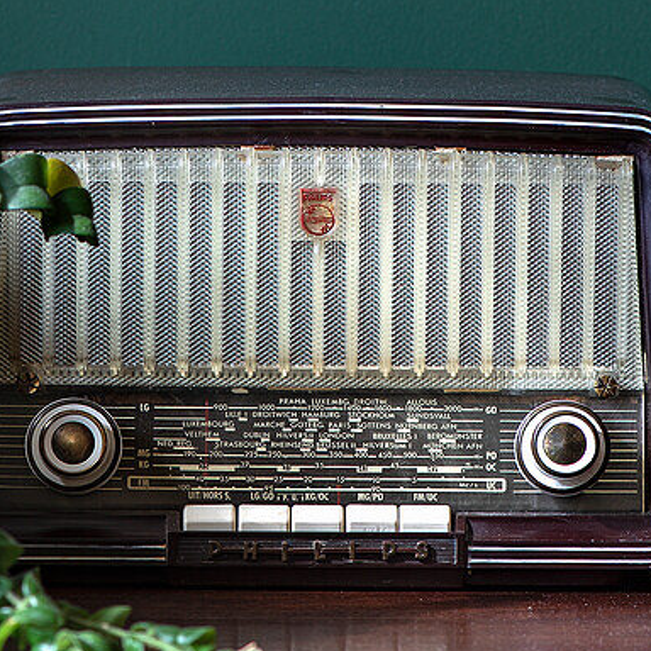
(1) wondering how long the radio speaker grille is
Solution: It's 25.1 centimetres long.
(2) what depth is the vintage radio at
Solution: I'd estimate 103.6 centimetres.
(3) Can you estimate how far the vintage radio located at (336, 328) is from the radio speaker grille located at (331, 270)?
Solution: Roughly 2.3 centimetres.
